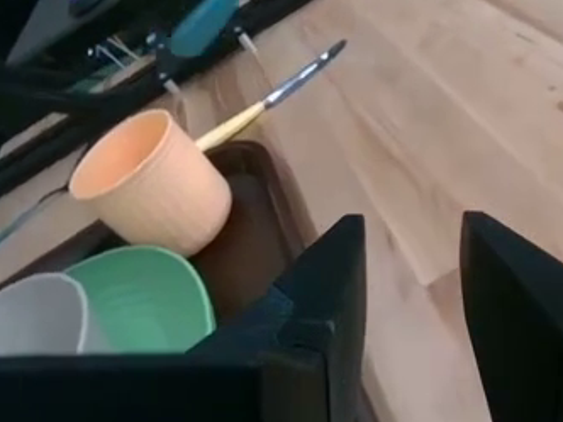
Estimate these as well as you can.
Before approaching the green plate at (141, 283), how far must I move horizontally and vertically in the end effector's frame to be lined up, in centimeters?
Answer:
Left by 16.4 centimeters / down by 17.5 centimeters
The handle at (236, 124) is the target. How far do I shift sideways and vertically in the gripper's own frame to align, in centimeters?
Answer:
Left by 12.8 centimeters / down by 11.5 centimeters
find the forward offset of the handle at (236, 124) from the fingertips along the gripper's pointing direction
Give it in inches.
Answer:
~15.9 inches
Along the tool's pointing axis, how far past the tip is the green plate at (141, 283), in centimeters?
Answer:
~23.0 centimeters
